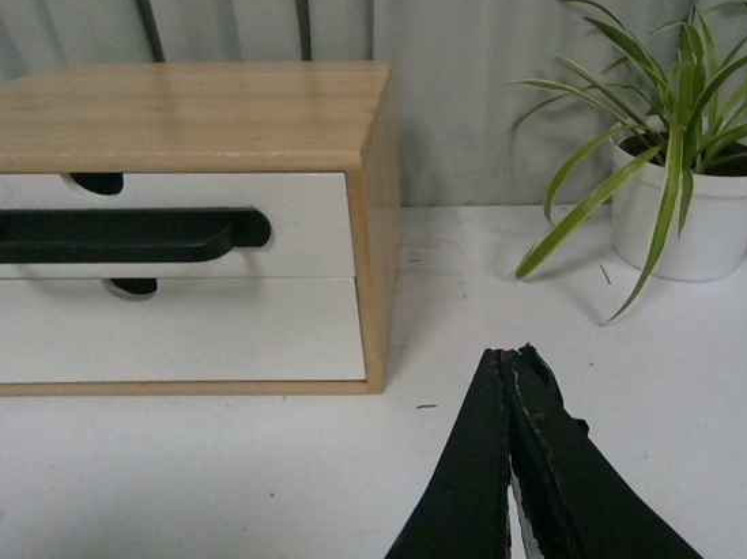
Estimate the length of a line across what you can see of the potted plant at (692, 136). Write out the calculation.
Real span ≈ 28.7 cm
Edges: (692, 8), (692, 279)
Span in the image = 279 − 8 = 271 px
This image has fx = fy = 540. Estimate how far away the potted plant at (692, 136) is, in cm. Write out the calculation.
Depth = focal length × real span / span in the image = 540 × 28.7 / 271 = 57.2 cm
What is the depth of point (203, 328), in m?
0.399
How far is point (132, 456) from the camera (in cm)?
39.2
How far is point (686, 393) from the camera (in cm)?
44.1
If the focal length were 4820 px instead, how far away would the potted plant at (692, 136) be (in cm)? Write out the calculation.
Depth = focal length × real span / span in the image = 4820 × 28.7 / 271 = 510.5 cm
